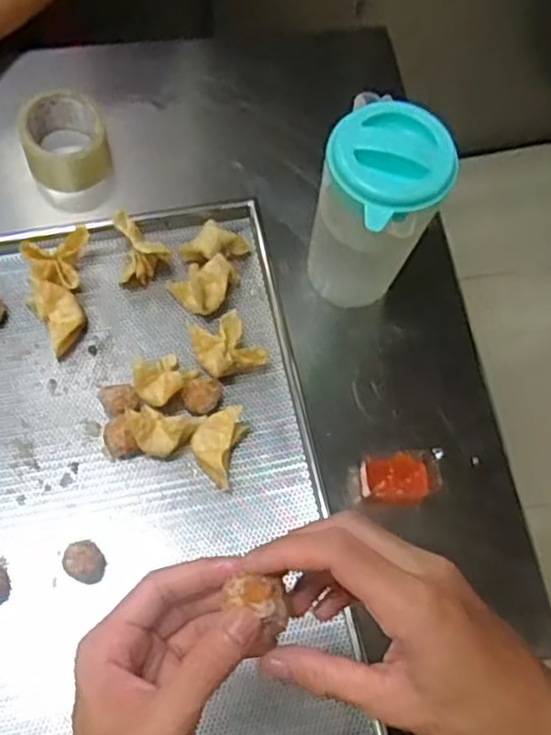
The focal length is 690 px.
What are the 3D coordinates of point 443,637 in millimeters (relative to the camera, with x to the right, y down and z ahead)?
(76, 121, 300)

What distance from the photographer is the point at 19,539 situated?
65.4 centimetres

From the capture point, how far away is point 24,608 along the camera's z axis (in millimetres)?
631

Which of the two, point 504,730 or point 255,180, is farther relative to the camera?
point 255,180

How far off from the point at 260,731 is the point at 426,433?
35.9 centimetres

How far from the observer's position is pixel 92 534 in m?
0.673

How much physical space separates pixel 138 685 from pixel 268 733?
33.8cm

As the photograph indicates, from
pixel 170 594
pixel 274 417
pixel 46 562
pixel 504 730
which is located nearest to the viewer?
pixel 504 730

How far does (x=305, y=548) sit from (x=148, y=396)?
0.411m

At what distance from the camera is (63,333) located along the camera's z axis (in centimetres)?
73.0

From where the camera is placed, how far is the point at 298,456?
2.343 feet

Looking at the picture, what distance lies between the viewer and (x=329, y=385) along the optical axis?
783 mm

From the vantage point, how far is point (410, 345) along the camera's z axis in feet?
2.633

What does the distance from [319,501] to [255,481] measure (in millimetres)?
70

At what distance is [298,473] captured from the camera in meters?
0.705

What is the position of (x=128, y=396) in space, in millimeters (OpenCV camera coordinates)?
(-149, 32, 703)

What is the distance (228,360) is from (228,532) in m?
0.175

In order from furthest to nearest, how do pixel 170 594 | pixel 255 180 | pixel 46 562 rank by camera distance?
pixel 255 180
pixel 46 562
pixel 170 594

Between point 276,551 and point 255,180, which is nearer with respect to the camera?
point 276,551

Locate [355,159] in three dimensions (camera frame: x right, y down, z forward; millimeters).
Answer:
(69, -178, 663)

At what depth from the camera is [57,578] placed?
2.119 ft

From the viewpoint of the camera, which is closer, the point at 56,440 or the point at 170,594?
the point at 170,594

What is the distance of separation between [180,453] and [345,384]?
204mm
